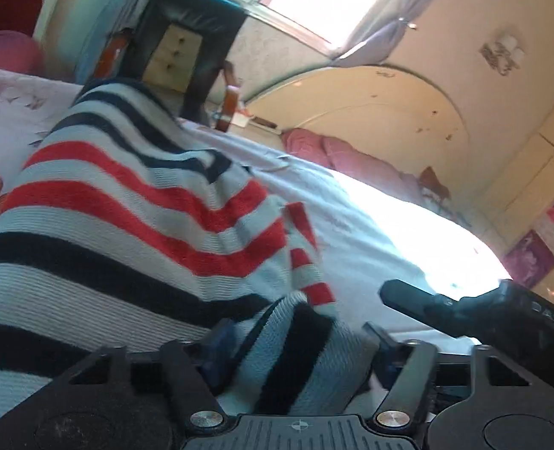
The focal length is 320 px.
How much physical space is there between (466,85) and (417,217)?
5.739 feet

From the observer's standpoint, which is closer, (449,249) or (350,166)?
(449,249)

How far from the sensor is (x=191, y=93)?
133.7cm

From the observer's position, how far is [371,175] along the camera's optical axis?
1.75 m

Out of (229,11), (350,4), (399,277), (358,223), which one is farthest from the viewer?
(350,4)

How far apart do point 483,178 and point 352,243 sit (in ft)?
8.76

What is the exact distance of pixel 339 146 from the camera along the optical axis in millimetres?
1758

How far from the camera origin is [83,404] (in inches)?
2.23

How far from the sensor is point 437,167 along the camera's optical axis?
2.15 metres

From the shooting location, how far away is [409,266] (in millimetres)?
420

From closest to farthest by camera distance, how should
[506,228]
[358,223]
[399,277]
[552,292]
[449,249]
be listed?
[399,277] → [358,223] → [449,249] → [552,292] → [506,228]

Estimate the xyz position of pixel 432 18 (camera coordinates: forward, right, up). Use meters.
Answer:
(1.365, 0.841, 1.195)

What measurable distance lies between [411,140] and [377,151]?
0.834 ft

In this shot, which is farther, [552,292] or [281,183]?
[552,292]

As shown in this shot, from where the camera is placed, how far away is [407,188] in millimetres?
1954

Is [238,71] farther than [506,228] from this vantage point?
No

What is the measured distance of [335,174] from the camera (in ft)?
1.71

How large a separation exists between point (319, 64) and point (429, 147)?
3.290 ft

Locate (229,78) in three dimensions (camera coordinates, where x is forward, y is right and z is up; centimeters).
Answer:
(124.1, -20.9, 62.3)

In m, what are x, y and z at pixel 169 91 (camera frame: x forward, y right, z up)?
(1.273, -0.480, 0.597)

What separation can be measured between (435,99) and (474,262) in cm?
156.4

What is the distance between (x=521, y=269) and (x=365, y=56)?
2172 mm

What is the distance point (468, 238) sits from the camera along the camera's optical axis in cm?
70.9
